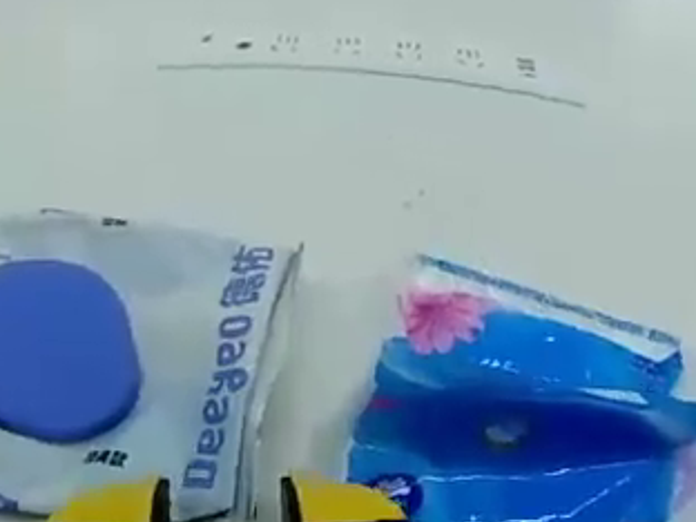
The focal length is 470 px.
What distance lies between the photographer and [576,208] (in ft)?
0.706

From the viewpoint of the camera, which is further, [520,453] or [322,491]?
[520,453]

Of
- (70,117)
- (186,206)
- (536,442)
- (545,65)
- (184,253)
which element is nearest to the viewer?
(536,442)

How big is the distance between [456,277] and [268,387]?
3.46 inches

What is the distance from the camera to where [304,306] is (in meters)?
0.177

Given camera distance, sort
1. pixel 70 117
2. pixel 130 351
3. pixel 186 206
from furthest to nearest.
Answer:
1. pixel 70 117
2. pixel 186 206
3. pixel 130 351

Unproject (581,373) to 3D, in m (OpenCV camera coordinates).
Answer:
(0.069, 0.030, 0.122)

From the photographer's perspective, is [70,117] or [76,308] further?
[70,117]

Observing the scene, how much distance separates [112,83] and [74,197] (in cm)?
11.6

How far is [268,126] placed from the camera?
0.244 meters

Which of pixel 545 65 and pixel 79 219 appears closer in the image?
pixel 79 219

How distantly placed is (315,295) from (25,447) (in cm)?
12.3

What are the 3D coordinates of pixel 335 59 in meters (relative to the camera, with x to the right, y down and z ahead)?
(-0.002, -0.131, 0.289)

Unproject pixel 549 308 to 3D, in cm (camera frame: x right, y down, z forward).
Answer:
(8.4, 1.8, 18.0)

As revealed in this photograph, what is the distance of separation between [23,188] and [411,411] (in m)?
0.233

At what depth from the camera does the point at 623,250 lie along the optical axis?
201 mm

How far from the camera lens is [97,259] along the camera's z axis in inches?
6.77

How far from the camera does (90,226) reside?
0.181 meters

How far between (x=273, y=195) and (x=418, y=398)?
12.3 cm

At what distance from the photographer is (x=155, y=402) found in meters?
0.140

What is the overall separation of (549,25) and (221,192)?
32.6 centimetres

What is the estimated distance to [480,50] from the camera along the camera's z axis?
30.6cm

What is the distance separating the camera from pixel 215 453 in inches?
5.02
